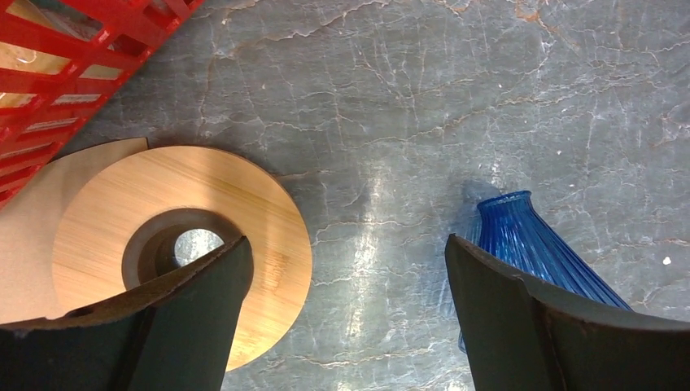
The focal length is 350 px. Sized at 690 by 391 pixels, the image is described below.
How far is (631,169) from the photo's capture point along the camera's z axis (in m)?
0.248

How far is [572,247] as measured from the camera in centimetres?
24.9

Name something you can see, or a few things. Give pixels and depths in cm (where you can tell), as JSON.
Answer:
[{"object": "blue ribbed cone", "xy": [533, 243], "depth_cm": 19.5}, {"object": "wooden ring", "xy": [183, 236]}]

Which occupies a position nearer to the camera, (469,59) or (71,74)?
(71,74)

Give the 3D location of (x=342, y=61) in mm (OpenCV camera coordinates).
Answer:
(-4, -75, 195)

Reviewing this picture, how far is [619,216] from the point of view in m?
0.253

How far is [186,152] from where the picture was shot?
0.163 meters

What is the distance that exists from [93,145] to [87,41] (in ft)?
0.272

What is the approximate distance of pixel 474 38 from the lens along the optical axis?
208mm

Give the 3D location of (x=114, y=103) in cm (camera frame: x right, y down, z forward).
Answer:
(-11.9, -4.7, 17.6)

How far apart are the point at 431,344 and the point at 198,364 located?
0.180 metres

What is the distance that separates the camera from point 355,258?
216 millimetres

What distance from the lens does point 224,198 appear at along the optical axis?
0.170m

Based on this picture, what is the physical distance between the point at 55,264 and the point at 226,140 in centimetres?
9.7

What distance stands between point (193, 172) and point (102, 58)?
0.057 m

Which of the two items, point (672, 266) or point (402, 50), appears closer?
point (402, 50)

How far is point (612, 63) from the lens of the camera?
0.230 meters
